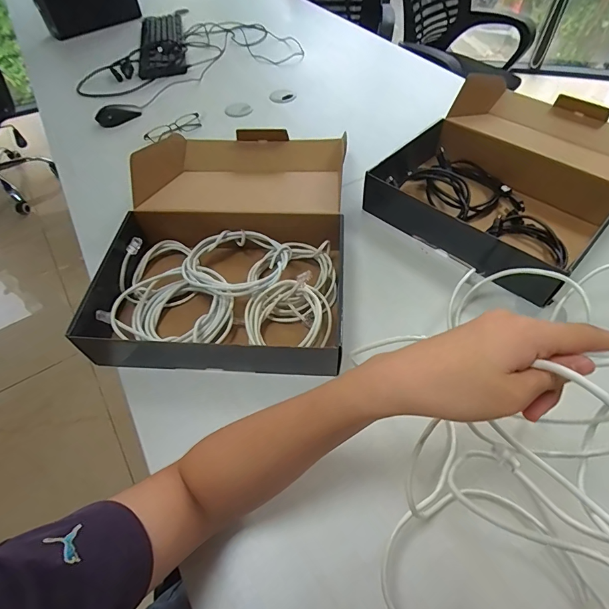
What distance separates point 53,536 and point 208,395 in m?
0.299

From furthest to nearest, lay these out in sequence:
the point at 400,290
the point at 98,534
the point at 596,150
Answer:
1. the point at 596,150
2. the point at 400,290
3. the point at 98,534

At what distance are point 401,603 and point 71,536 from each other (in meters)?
0.303

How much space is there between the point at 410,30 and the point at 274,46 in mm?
765

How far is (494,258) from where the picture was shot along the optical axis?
0.587 meters

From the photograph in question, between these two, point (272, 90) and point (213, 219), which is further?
point (272, 90)

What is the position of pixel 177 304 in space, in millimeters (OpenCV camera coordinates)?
(-194, -1, 576)

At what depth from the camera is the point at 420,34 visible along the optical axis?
161.4cm

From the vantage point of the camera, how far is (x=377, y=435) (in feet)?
1.366

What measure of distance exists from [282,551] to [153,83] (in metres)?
1.128

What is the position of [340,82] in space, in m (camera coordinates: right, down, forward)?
(0.095, -0.581, 0.987)

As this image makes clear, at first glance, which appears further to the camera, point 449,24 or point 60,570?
point 449,24

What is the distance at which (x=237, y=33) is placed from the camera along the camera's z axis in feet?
3.886

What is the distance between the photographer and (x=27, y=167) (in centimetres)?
204.7

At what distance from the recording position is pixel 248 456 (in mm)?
315

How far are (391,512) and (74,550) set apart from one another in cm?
29.3

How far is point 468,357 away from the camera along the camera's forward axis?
0.231m

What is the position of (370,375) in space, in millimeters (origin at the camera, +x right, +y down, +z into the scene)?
(44, 47, 251)

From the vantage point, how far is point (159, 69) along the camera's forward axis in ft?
3.449

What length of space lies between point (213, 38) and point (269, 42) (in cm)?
19.5

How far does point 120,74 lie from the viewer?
3.376ft

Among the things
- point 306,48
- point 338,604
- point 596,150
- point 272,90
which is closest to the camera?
point 338,604

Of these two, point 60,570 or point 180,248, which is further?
point 180,248
